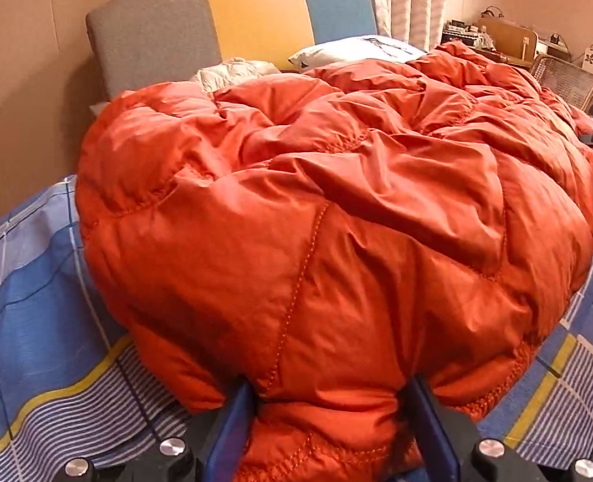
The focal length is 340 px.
[request] Check whether the distance from the camera to the point at [287, 428] exceeds 50mm.
[reply] Yes
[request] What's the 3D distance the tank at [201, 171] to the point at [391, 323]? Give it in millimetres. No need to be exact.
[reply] Not visible
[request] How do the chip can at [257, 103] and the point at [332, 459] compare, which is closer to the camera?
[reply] Not in frame
[request] Work out how far the padded headboard at [230, 22] is from the camera's viewpoint. Give it in millimetres. No need to be exact.
[reply] 983mm
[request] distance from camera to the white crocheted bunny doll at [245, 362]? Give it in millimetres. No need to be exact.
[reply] Not visible
[request] If I'm looking through this camera, how far away is the orange puffy jacket at [329, 217]? Give it in millimetres. No need to be exact.
[reply] 104mm
